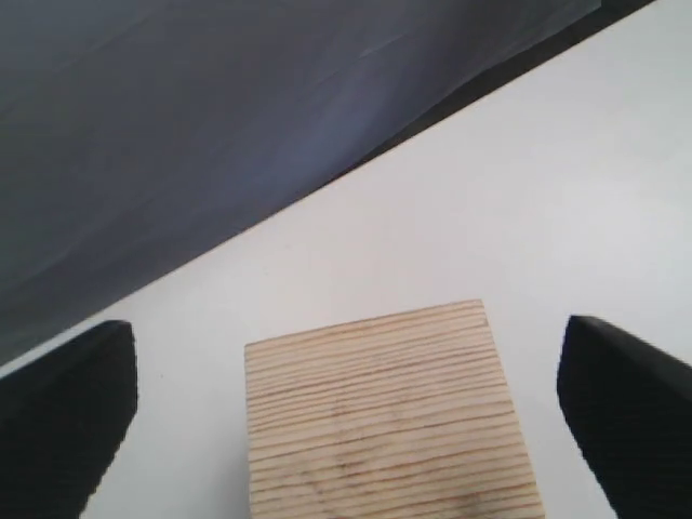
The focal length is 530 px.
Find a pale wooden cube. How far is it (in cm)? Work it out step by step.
Position in the image: (383, 416)
Endpoints: (249, 419), (512, 409)
Span in pixels = sqrt((512 - 249)^2 + (419 - 409)^2) = 263 px
Real span ≈ 7.9 cm
Distance = focal length * real span / span in pixels = 530 * 7.9 / 263 = 15.9 cm
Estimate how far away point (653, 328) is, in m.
0.23
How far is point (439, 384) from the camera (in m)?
0.16
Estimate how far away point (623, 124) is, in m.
0.29
